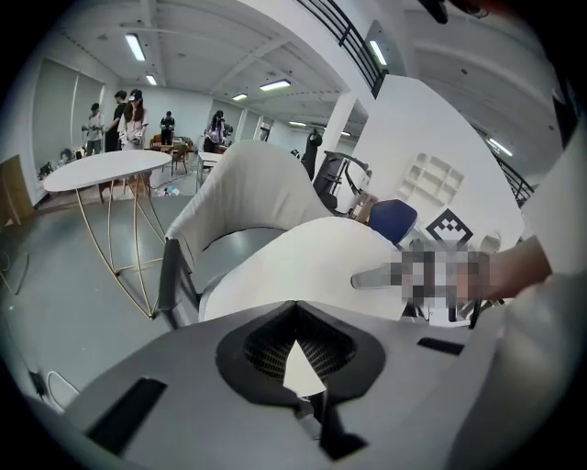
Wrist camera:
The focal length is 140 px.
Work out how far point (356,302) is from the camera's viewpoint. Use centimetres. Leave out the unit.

19.7

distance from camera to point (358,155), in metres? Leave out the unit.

2.714

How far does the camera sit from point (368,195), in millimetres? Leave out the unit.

2296

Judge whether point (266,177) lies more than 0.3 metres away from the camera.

Yes

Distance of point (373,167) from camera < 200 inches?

Yes

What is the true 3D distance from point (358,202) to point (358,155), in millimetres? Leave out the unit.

1271

